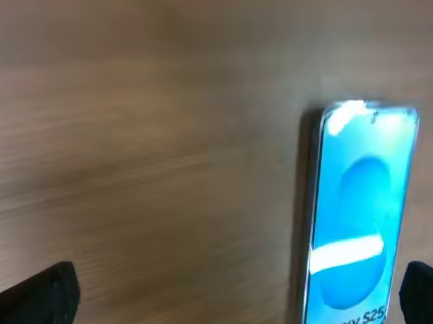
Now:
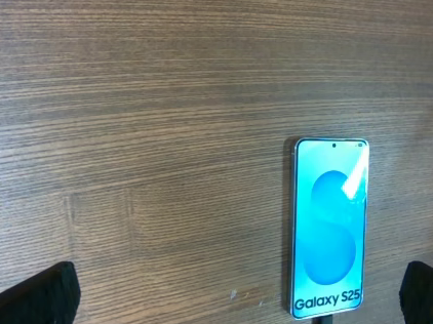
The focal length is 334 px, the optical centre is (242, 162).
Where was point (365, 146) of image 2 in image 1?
[413, 118]
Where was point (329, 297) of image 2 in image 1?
[349, 323]
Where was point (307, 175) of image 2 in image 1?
[333, 165]
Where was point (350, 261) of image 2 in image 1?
[377, 275]
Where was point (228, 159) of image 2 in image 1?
[214, 147]
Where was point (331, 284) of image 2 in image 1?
[353, 306]
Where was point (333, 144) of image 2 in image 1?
[373, 117]
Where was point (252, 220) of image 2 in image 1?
[251, 238]
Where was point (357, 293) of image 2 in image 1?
[381, 311]
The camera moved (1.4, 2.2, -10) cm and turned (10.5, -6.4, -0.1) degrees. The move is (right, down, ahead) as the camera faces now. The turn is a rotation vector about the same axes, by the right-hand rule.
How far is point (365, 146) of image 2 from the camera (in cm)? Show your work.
Match in image 1: (413, 118)
Lens distortion: small
Without the rotation = (413, 118) rotated by (-10.5, 6.4, 0.1) degrees = (462, 179)
Disparity in x = 462 - 365 = 97 px
Pixels from centre = 462 - 242 = 220 px
Depth = (focal length * move right - pixels from centre * move ahead) / disparity = (334 * 1.4 - 220 * (-10)) / 97 = (467.6 - (-2200)) / 97 = 2667.6 / 97 = 27.5 cm
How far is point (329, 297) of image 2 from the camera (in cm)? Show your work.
Match in image 1: (349, 323)
Lens distortion: small
Without the rotation = (349, 323) rotated by (-10.5, 6.4, 0.1) degrees = (408, 418)
Disparity in y = 418 - 297 = 121 px
Pixels from centre = 418 - 162 = 256 px
Depth = (focal length * move down - pixels from centre * move ahead) / disparity = (334 * 2.2 - 256 * (-10)) / 121 = (734.8 - (-2560)) / 121 = 3294.8 / 121 = 27.2 cm
